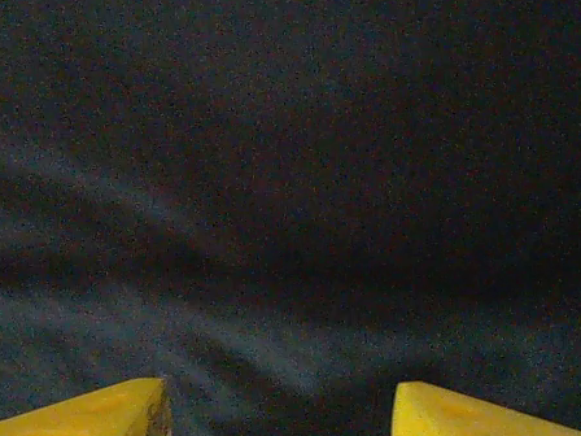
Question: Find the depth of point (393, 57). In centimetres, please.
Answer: About 11.1 centimetres from the camera.

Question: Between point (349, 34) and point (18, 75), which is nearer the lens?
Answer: Should be point (349, 34).

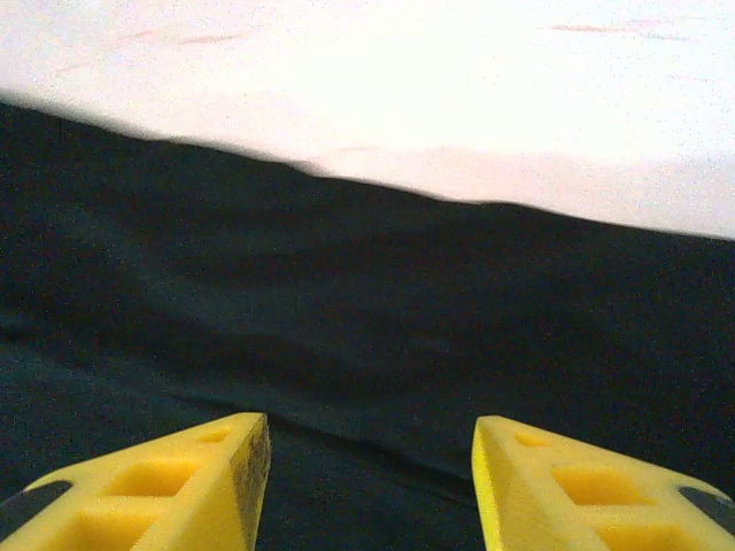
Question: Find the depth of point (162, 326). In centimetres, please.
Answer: About 21.8 centimetres from the camera.

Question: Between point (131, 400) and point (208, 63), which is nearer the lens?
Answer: Should be point (131, 400).

